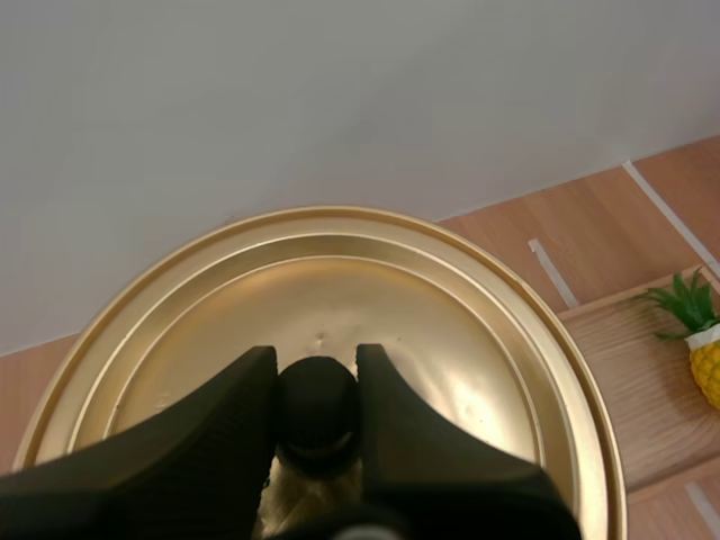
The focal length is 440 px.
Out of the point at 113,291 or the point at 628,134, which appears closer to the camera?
the point at 113,291

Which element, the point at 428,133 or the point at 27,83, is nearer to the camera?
the point at 27,83

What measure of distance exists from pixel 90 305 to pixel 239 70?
10.86 inches

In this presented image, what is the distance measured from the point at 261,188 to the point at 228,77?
0.343 feet

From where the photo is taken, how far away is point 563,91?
15.16 inches

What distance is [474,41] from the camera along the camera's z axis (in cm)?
30.5

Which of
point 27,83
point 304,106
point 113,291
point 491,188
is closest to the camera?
point 27,83

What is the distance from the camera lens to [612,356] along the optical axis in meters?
0.41

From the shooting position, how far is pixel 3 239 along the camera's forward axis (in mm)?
306

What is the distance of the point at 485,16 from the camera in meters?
0.29

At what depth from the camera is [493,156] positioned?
0.43 meters

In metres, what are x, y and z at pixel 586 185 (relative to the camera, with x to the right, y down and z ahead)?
(0.260, -0.100, 0.518)

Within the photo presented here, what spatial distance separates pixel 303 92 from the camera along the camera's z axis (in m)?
0.29

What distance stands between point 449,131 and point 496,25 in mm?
93

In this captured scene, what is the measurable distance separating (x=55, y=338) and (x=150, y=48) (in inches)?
13.01

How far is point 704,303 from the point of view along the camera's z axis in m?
0.38

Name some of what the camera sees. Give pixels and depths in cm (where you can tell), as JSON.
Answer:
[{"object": "knob", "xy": [317, 408]}, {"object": "lid", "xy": [450, 326]}, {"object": "pineapple", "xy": [703, 339], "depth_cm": 36.7}]

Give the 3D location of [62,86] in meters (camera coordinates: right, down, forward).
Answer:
(-0.165, -0.099, 0.234)
